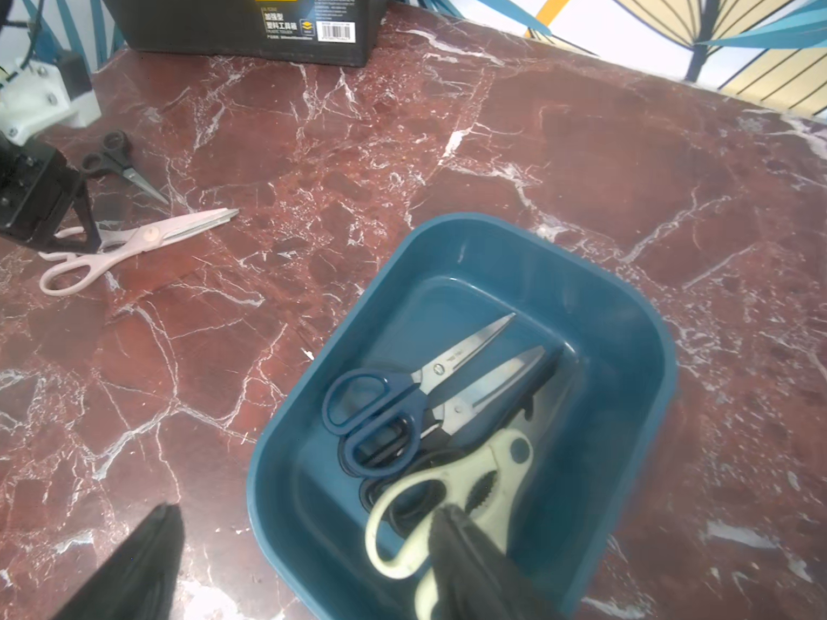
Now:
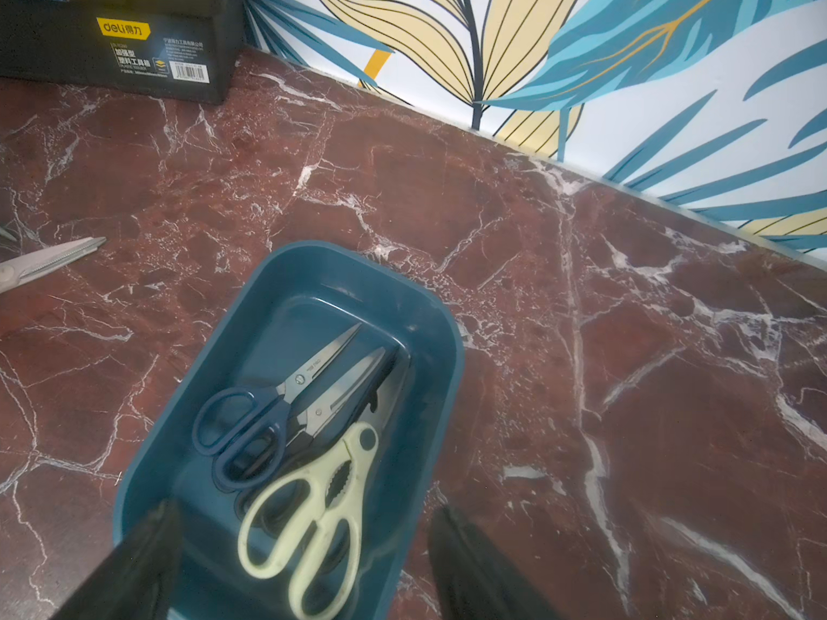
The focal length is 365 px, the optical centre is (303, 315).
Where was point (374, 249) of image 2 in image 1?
[536, 229]
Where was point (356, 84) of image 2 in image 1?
[523, 33]
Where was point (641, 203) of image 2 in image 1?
out of view
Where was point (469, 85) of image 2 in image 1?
[693, 21]
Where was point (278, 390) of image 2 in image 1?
[414, 378]
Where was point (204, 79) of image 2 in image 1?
[350, 39]
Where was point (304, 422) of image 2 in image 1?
[441, 417]
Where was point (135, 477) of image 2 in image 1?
[268, 443]
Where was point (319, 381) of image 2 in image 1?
[460, 375]
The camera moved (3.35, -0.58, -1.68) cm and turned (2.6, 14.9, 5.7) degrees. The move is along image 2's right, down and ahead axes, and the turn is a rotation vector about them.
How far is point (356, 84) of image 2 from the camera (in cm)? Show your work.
In image 1: (523, 33)
Lens distortion: small, but non-square pixels can throw off triangulation
Estimated depth ~ 50.2 cm
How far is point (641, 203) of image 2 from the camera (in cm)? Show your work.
In image 1: out of view, so can't triangulate
Estimated depth ~ 41.6 cm
